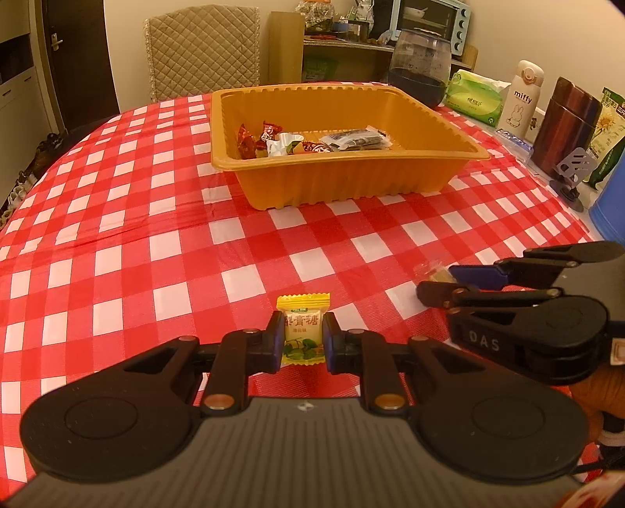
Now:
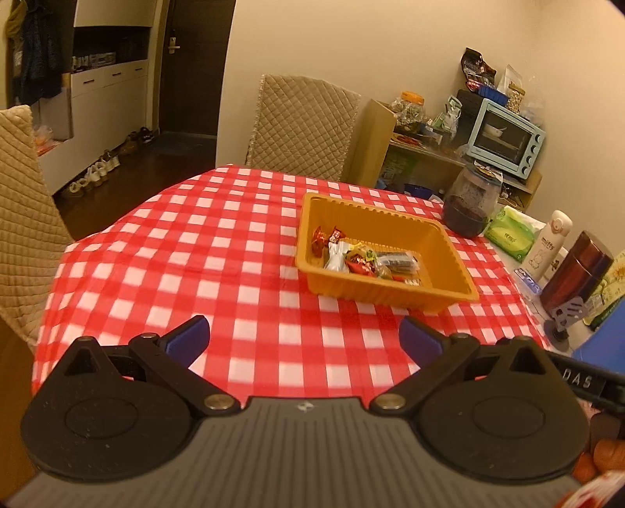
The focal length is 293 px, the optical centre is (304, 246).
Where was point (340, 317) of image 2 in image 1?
[311, 231]
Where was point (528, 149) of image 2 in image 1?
[456, 25]
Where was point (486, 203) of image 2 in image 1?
[439, 63]
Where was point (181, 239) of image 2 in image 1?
[69, 211]
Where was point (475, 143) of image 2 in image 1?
[398, 27]
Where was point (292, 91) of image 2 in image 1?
[181, 25]
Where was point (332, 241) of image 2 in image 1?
[266, 138]
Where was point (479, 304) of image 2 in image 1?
[479, 172]
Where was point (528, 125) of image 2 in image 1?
[451, 0]
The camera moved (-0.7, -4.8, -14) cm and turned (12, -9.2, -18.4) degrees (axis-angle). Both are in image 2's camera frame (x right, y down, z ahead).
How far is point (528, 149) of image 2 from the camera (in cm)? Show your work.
Match in image 1: (456, 25)
Lens distortion: too large to triangulate
Depth by eye ≈ 107.5 cm
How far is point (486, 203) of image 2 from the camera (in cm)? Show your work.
Match in image 1: (439, 63)
Lens distortion: too large to triangulate
Depth by eye ≈ 57.8 cm
